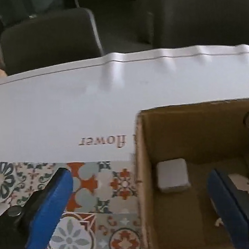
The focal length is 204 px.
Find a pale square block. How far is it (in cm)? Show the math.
Location: (172, 176)
Edge pixels: (170, 159), (174, 192)
Size in the image = √((174 - 170)² + (192 - 159)²) = 33 px
True size ≈ 4.8 cm
Depth = focal length × true size / size in the image = 204 × 4.8 / 33 = 29.7 cm
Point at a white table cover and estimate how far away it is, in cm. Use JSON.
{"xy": [76, 97], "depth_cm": 45.3}
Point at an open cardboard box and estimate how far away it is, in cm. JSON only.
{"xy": [142, 190], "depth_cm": 16.8}
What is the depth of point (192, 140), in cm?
25.7
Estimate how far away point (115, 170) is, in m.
0.34
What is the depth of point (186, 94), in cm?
41.7
